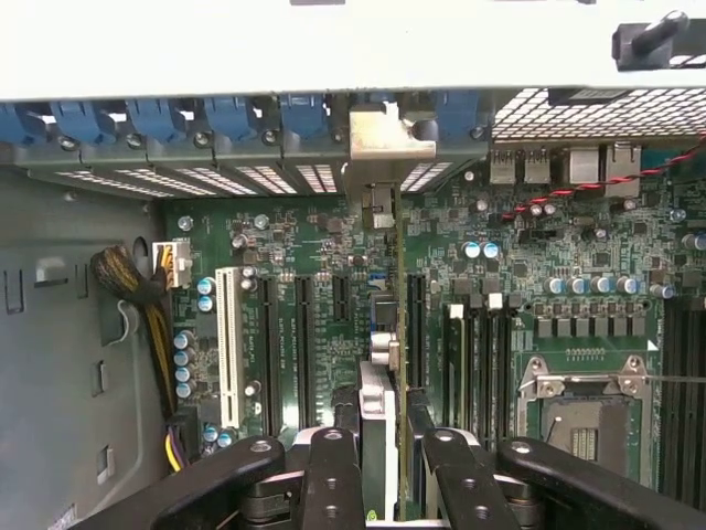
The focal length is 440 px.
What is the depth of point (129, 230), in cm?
21.1
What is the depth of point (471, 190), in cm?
23.6
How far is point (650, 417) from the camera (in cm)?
24.4
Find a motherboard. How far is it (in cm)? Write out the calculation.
Position in the image: (547, 309)
Edge pixels: (174, 326), (697, 326)
Size in the image = 697 - 174 = 523 px
True size: about 29.1 cm
Depth = focal length * true size / size in the image = 440 * 29.1 / 523 = 24.5 cm
